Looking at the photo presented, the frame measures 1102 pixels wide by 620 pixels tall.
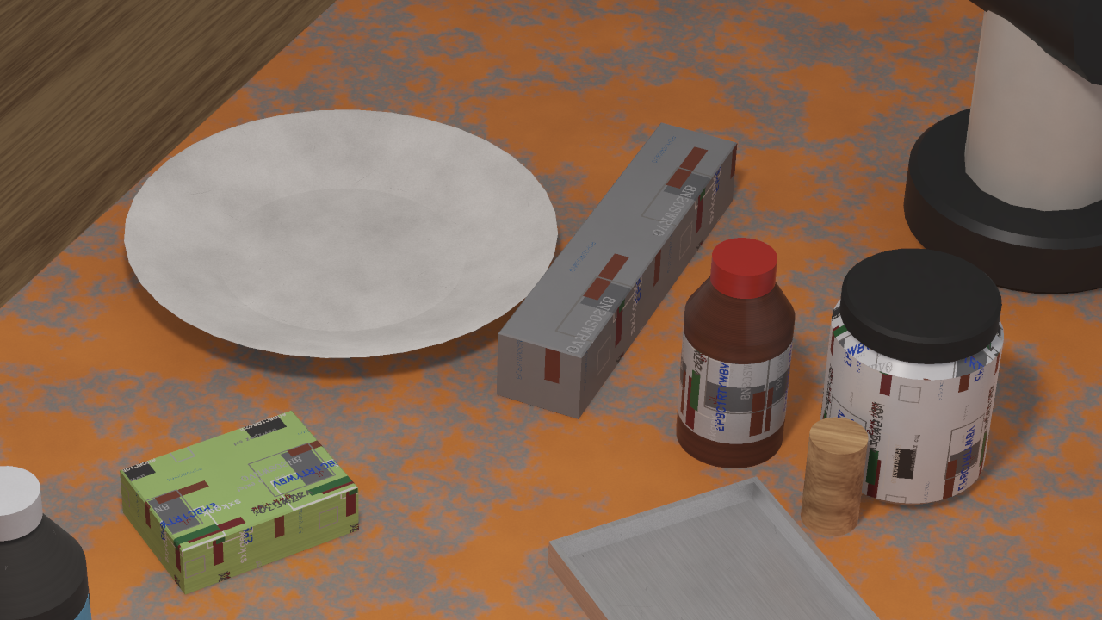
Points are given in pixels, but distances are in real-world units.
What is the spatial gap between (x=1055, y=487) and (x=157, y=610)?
1.384ft

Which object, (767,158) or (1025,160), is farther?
(767,158)

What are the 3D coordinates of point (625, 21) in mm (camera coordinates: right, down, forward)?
(44, -168, 1680)

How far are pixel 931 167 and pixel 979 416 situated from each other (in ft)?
0.739

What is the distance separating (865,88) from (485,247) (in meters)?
0.277

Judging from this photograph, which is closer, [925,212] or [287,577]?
[287,577]

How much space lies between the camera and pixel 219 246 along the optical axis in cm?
147.8

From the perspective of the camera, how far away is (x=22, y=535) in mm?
1118

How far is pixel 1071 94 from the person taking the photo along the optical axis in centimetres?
143.2

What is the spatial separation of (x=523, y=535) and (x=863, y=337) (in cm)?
17.9

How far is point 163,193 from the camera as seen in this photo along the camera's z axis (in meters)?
1.488

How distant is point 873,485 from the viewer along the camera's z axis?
4.354 ft

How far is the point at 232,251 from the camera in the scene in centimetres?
147.6

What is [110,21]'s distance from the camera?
345.2 centimetres

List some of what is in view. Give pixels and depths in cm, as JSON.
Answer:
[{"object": "cylinder", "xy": [833, 476], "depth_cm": 129.6}, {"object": "box", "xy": [238, 501], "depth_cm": 128.3}]

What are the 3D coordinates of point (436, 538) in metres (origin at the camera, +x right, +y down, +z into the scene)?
(-0.052, 0.104, 1.308)

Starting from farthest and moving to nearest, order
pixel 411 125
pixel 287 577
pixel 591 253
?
pixel 411 125 → pixel 591 253 → pixel 287 577

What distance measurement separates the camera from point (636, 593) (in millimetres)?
1277
